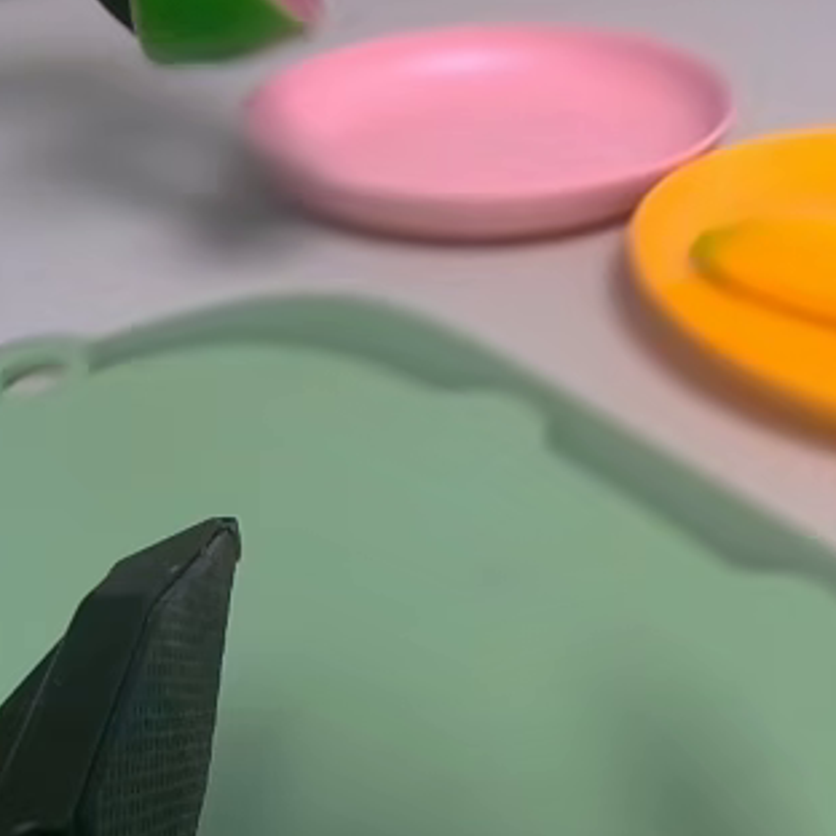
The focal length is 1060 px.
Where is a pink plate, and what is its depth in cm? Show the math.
Location: (483, 129)
Edge pixels: (253, 143), (727, 122)
Size in the image = sqrt((727 - 253)^2 + (143 - 122)^2) = 474 px
Physical size: about 18.2 cm
Depth = focal length * physical size / size in the image = 1060 * 18.2 / 474 = 40.7 cm
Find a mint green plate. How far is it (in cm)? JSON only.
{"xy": [555, 722], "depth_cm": 20.6}
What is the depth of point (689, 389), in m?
0.293
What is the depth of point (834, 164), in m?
0.376
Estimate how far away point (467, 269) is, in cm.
35.3
